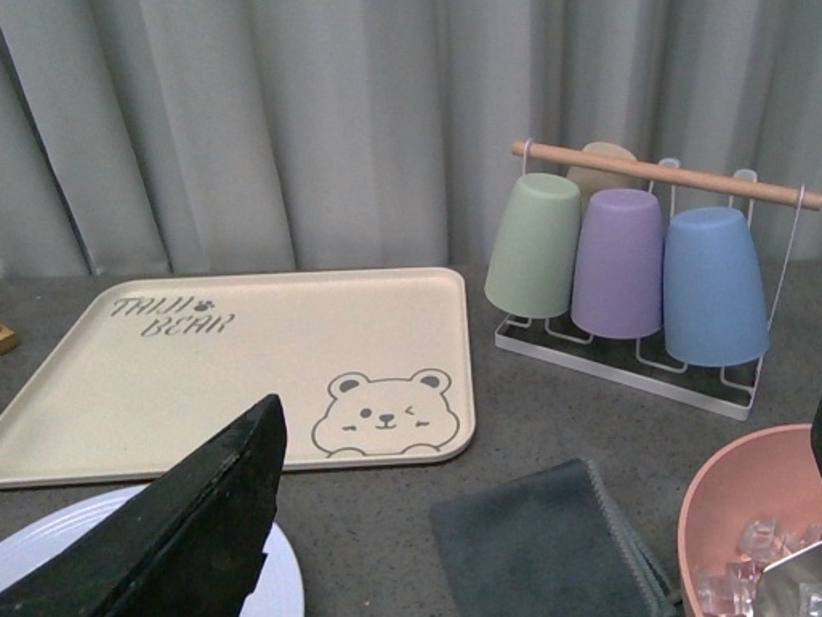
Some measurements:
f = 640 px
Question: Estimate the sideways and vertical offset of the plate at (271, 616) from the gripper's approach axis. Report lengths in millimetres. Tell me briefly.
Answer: The gripper should go 130 millimetres left and 282 millimetres down.

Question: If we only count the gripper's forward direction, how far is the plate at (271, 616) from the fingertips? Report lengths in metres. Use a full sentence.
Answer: Measured along the approach axis, the fingertips are short of the plate at (271, 616) by 0.136 metres.

